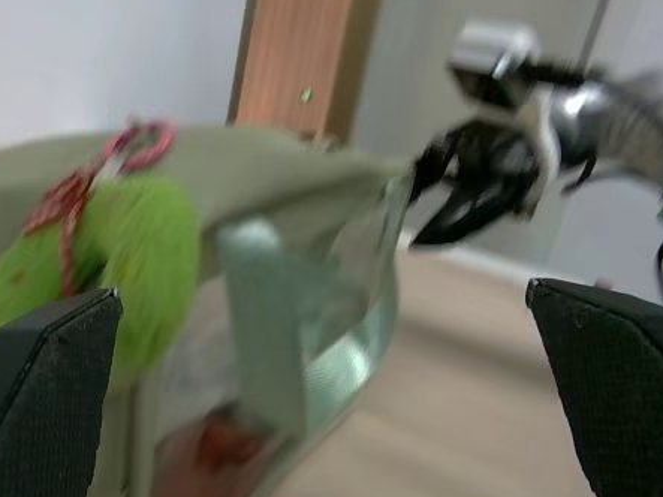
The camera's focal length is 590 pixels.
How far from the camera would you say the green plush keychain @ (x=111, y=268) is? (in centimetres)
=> 12.0 centimetres
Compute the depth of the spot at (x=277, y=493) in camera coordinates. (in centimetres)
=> 27.5 centimetres
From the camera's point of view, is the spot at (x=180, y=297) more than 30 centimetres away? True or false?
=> false
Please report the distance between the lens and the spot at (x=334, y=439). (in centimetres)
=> 32.7 centimetres
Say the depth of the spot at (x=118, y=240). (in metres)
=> 0.122 metres
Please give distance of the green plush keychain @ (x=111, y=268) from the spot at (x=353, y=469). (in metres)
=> 0.225 metres
